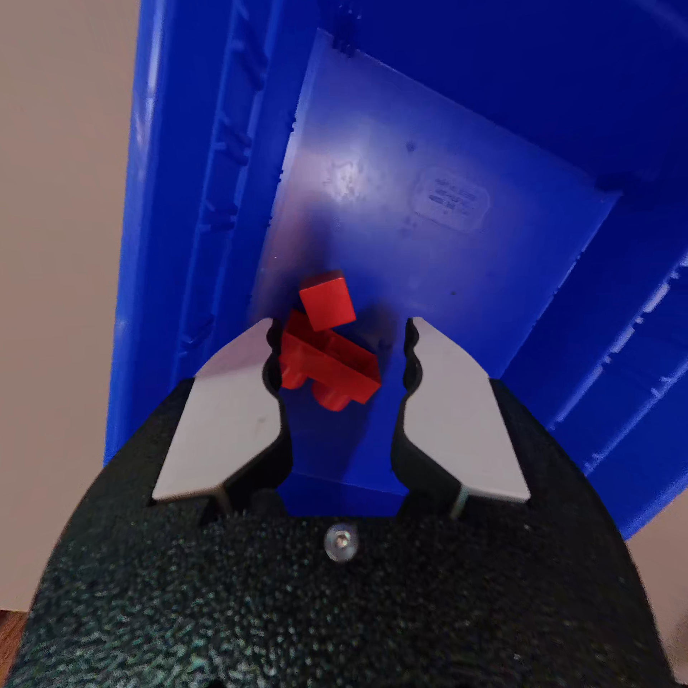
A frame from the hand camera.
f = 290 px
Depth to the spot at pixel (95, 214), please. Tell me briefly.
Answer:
I'd estimate 15.3 centimetres.
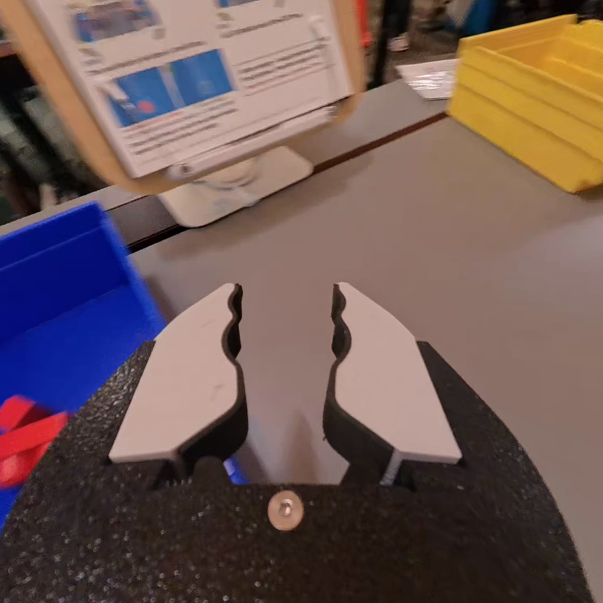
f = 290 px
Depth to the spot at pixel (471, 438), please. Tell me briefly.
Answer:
I'd estimate 6.5 centimetres.
